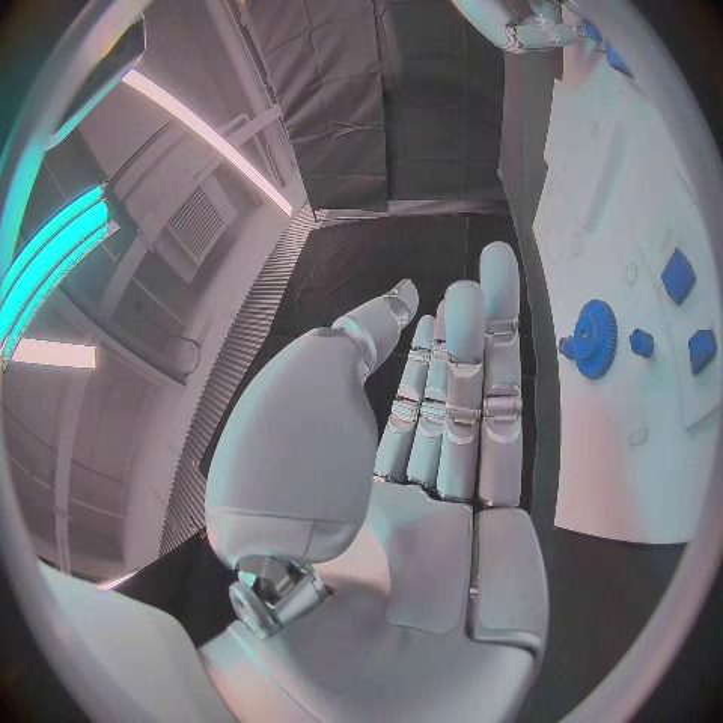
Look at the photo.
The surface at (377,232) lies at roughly 1.104 m from the camera.
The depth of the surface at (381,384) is 0.752 m.
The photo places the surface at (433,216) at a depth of 1.014 m.
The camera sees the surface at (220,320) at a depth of 1.246 m.
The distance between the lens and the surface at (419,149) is 0.827 m.
